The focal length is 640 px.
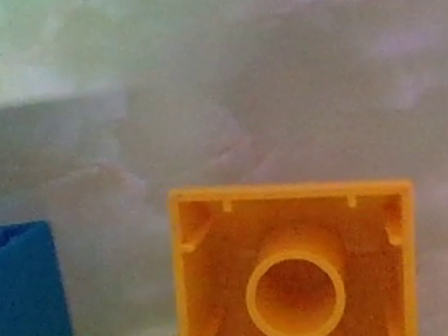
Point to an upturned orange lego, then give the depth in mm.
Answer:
(295, 290), 91 mm

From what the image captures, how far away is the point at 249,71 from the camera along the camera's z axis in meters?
0.103

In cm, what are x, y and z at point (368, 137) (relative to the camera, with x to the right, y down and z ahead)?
(2.3, -0.5, 10.2)

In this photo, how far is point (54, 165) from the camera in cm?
11.2

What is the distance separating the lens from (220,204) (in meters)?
0.092

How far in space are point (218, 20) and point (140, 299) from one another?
0.161 feet

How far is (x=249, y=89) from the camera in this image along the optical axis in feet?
0.341

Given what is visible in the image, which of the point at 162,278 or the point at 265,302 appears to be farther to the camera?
the point at 162,278

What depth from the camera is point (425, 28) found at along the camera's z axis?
9.7 cm

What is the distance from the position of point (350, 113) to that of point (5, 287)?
2.27 inches

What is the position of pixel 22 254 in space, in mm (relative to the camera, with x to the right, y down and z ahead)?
(-31, 13, 106)

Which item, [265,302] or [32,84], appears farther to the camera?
[32,84]

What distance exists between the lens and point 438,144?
0.100 m

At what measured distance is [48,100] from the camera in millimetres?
110

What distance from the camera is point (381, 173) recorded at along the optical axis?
0.103 meters
